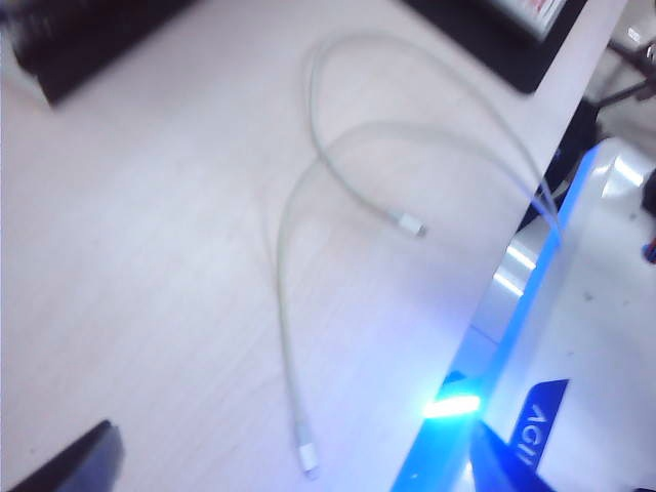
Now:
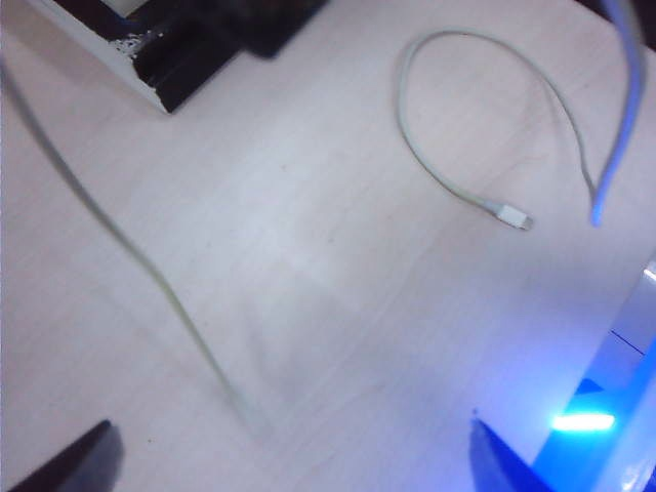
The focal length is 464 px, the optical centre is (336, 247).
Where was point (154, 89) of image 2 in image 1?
[36, 78]
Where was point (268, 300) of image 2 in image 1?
[166, 298]
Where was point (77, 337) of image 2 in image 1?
out of view
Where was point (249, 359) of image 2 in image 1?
[147, 358]
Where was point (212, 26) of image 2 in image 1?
[103, 20]
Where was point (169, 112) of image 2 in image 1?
[52, 103]
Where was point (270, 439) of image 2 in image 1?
[171, 437]
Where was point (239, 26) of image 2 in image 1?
[131, 22]
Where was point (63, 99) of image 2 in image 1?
out of view
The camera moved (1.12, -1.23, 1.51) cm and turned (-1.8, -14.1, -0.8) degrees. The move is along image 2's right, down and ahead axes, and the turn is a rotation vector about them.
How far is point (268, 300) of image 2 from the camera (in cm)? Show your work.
Same point in image 1: (166, 298)
Lens distortion: small
Corrected for the turn = (166, 298) rotated by (1.8, 14.1, 0.8) degrees = (287, 279)
Parallax in y = 279 - 300 = -21 px
Pixels from centre = 279 - 247 = 32 px
Depth = (focal length × move down - pixels from centre × move ahead) / parallax = (464 × (-1.23) - 32 × 1.51) / (-21) = (-570.72 - 48.32) / (-21) = -619.04 / (-21) = 29.5 cm
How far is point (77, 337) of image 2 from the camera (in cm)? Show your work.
Same point in image 1: out of view, so can't triangulate
Depth by eye ≈ 28.1 cm
